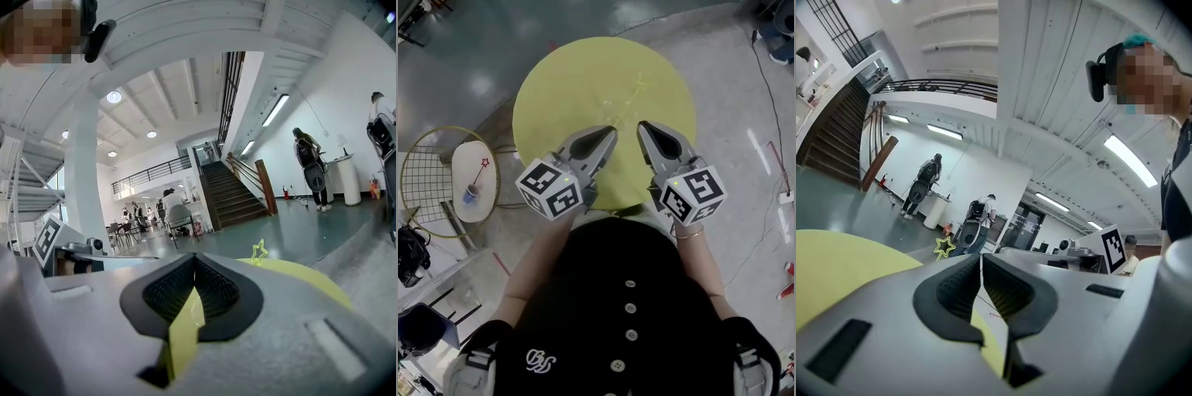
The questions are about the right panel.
* **distance pixel (921, 126) to pixel (901, 203) (meters):** 2.73
* **distance pixel (944, 213) to pixel (1035, 215) (meters):** 3.59
* **distance pixel (921, 125) to pixel (1066, 156) (meters):** 4.42
* **pixel (921, 126) depth from viewpoint (meters):** 3.20
* **camera distance pixel (944, 213) minus pixel (1066, 156) (meters):** 0.56
* **depth to pixel (901, 203) (meters):** 2.51
* **viewer distance to pixel (921, 125) (meters):** 3.20
* **camera depth of pixel (996, 198) (meters):** 2.82
